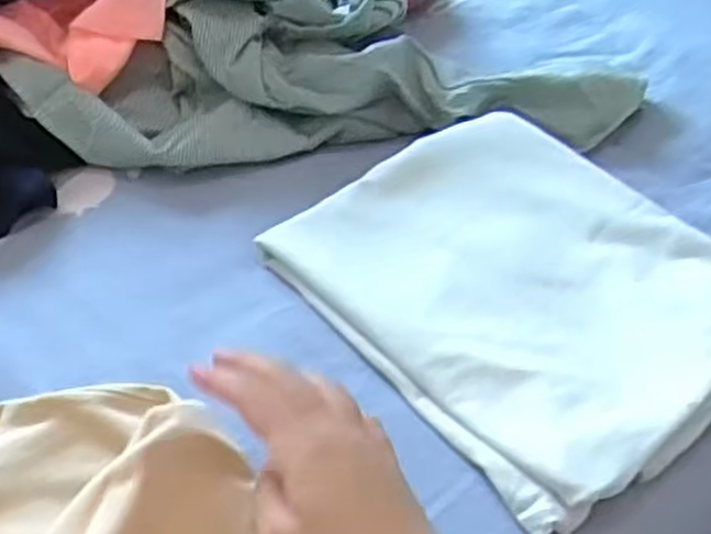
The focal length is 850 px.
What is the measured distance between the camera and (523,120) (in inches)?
23.71

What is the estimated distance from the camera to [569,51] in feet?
2.40

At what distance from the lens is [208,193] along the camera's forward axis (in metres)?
0.59

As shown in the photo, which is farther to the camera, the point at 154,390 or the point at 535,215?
the point at 535,215

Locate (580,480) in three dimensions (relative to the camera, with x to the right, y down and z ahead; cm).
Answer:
(10.5, 10.0, 41.2)

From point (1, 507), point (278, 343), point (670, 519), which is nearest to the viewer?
point (1, 507)

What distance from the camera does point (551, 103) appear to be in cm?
62.0

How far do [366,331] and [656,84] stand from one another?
0.35 meters

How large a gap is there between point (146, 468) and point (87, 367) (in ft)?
0.41

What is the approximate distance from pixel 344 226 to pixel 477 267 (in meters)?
0.09

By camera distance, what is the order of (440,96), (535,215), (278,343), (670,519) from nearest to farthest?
(670,519) < (278,343) < (535,215) < (440,96)

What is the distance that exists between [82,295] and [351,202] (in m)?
0.18

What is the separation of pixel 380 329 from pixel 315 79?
0.696 feet

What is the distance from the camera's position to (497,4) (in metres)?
0.78

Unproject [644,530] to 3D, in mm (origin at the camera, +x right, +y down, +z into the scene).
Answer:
(142, 131, 441)

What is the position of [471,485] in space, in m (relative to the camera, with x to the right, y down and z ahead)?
(0.057, 0.109, 0.433)

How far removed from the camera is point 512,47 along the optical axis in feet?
2.43

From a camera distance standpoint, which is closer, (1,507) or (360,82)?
(1,507)

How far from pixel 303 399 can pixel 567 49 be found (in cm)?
48.1

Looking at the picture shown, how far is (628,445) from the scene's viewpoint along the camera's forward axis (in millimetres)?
423

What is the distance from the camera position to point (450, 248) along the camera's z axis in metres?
0.53

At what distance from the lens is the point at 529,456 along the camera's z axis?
0.43m
